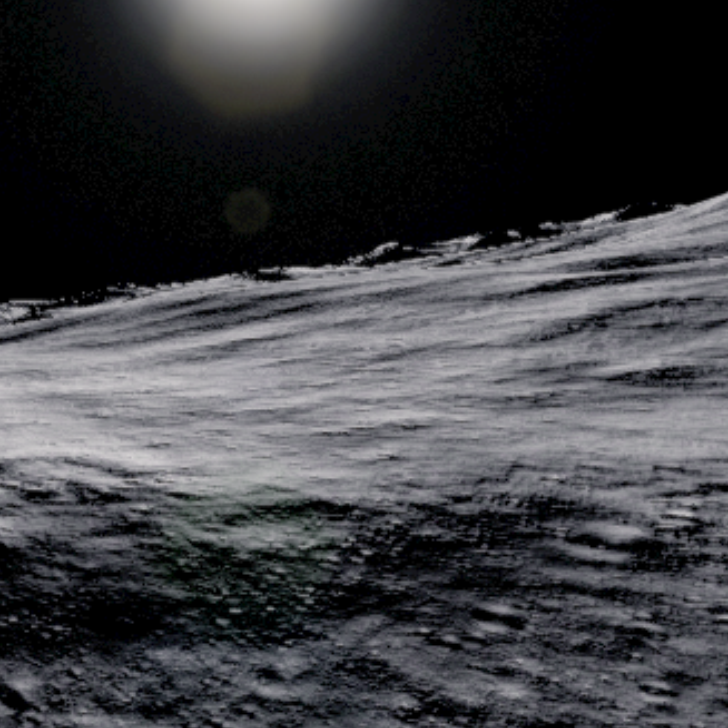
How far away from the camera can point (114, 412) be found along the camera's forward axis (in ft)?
103

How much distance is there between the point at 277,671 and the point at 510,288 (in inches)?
2520

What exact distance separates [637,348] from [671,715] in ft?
93.6

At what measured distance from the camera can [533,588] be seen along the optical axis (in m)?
14.9

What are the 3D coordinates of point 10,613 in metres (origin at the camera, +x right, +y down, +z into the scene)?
(-7.10, 4.97, 13.82)

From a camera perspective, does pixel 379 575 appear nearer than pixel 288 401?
Yes

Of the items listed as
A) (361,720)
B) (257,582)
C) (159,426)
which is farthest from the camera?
(159,426)

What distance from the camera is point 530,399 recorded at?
2909 centimetres

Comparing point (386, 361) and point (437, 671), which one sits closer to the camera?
point (437, 671)

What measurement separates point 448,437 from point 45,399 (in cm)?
2230

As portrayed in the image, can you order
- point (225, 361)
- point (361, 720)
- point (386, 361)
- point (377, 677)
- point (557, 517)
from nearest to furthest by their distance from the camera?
point (361, 720) → point (377, 677) → point (557, 517) → point (386, 361) → point (225, 361)

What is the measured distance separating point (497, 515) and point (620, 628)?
506 centimetres

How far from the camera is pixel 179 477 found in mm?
21744

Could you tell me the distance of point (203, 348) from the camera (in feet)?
205

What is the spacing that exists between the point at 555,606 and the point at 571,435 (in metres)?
10.5

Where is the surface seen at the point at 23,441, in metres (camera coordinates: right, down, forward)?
(-12.57, 2.91, 24.89)

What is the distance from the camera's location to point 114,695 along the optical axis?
11.8 metres

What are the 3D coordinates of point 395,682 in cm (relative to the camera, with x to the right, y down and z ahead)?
(35, 502, 1223)

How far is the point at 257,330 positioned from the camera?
71.2 m

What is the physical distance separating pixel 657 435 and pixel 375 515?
9.86 meters

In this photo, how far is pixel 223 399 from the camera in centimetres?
3406

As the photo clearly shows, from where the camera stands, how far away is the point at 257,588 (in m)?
15.1

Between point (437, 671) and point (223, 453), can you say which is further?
point (223, 453)
